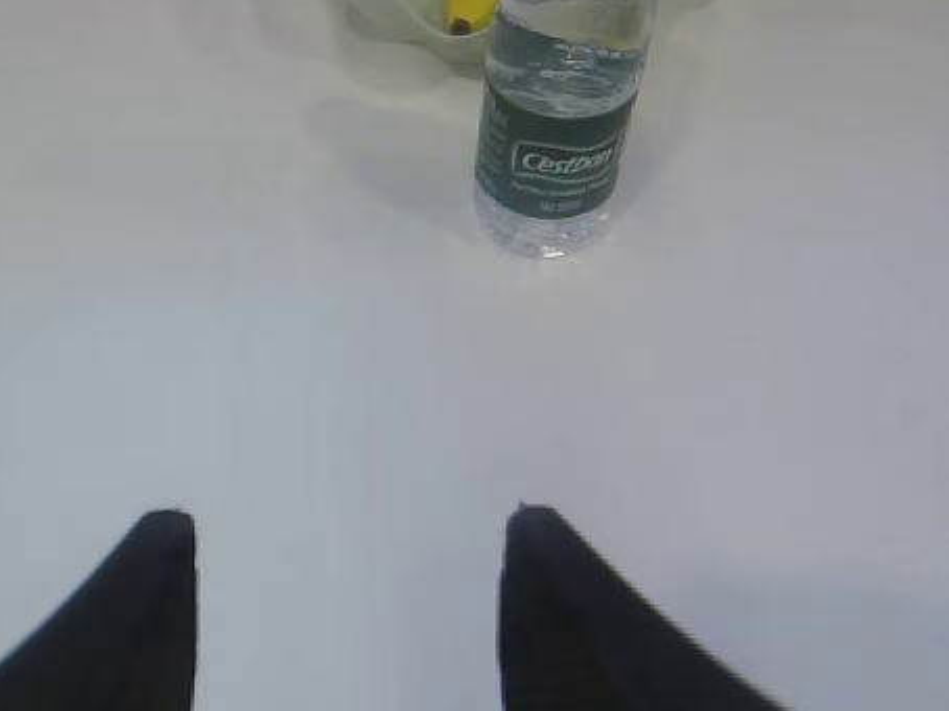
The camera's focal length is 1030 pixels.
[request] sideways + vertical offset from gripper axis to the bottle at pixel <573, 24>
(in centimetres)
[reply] Move 8 centimetres to the right and 4 centimetres up.
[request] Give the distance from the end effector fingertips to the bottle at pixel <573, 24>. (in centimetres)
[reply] Estimated at 28 centimetres.
